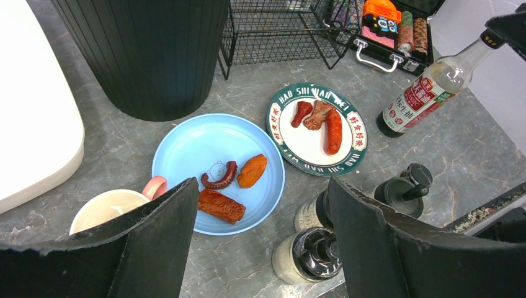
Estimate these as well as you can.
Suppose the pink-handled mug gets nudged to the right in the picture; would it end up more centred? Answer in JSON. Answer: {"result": "yes"}
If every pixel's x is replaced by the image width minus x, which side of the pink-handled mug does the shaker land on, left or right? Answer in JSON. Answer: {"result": "left"}
